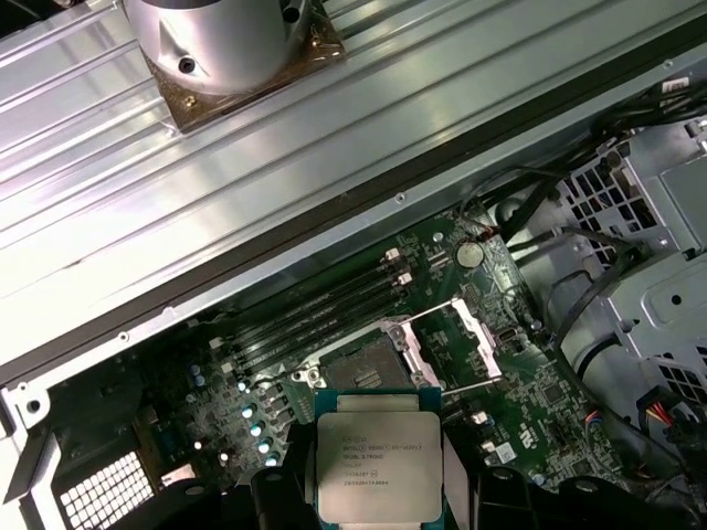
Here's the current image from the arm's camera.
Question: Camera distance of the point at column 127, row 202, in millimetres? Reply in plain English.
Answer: The distance from the camera to the point at column 127, row 202 comes out to 375mm.

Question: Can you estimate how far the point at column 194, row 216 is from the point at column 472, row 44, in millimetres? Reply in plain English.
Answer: The direct distance between the point at column 472, row 44 and the point at column 194, row 216 works out to 282mm.

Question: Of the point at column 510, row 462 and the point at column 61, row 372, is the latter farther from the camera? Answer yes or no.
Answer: No.

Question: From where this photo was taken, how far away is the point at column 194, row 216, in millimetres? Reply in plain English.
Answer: From the lens, the point at column 194, row 216 is about 372mm away.

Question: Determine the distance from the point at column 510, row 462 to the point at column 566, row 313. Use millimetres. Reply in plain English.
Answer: Going straight from the point at column 510, row 462 to the point at column 566, row 313 covers 124mm.

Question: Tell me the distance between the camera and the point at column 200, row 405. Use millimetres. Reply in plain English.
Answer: The depth of the point at column 200, row 405 is 336mm.

